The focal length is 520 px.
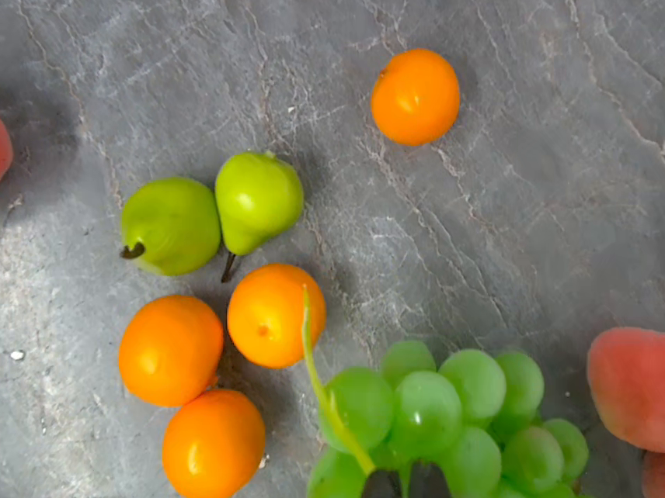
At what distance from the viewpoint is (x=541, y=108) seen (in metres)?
0.21

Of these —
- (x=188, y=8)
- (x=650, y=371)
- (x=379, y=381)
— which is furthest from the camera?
(x=188, y=8)

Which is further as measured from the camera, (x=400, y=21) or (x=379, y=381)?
(x=400, y=21)

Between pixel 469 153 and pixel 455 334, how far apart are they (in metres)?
0.07

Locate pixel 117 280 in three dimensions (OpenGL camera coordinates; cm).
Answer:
(-7.6, -0.9, -20.4)

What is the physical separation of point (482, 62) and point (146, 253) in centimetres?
14.3

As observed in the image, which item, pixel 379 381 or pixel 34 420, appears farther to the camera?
pixel 34 420

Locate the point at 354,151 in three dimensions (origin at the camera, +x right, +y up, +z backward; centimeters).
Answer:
(1.0, 3.7, -20.5)

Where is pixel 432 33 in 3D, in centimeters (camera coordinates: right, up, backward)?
(4.2, 8.3, -20.5)

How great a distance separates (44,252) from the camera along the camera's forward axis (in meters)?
0.20

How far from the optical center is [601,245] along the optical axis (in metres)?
0.21

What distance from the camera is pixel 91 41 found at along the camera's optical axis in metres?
0.20

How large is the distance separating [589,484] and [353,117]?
0.551ft

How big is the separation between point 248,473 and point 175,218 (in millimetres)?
81

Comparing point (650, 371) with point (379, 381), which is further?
point (650, 371)

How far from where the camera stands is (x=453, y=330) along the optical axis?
0.21 metres

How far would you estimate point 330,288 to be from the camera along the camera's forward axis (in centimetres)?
20.6

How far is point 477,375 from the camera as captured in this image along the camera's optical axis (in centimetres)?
14.7

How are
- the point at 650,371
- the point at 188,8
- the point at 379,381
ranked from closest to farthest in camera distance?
the point at 379,381 → the point at 650,371 → the point at 188,8

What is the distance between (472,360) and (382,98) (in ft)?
0.29

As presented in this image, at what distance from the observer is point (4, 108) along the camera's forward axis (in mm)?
203

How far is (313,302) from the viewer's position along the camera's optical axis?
179 millimetres

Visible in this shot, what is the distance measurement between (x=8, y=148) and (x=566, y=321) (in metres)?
0.21
